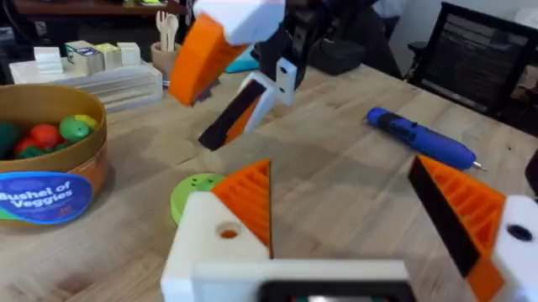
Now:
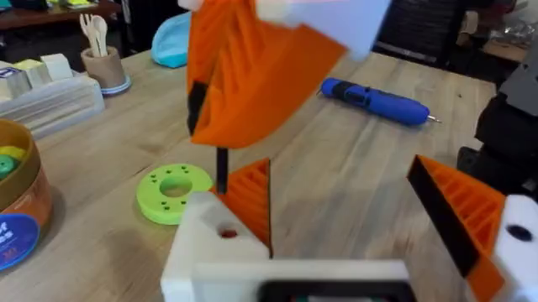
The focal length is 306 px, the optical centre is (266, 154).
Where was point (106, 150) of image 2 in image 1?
[157, 136]
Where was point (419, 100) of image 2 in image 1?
[467, 144]
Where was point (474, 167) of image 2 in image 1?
hidden
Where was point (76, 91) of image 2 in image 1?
[142, 78]
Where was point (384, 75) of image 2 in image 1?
[432, 114]
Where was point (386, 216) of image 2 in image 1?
[416, 252]
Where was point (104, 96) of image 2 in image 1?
[164, 87]
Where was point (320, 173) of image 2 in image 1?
[355, 197]
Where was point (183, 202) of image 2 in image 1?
hidden
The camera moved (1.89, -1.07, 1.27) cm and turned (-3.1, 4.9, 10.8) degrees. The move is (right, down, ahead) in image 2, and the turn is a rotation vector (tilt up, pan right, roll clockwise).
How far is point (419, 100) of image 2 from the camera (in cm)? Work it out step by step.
Match in image 1: (467, 144)
Lens distortion: small
With the camera's turn undone = (467, 144) rotated by (3.1, -4.9, -10.8) degrees = (426, 95)
Shift in x = 426 - 419 = 7 px, too small to triangulate
Depth by eye ~ 65.9 cm
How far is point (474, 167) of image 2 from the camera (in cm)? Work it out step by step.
Match in image 1: hidden, so can't triangulate
Depth by eye ~ 40.2 cm
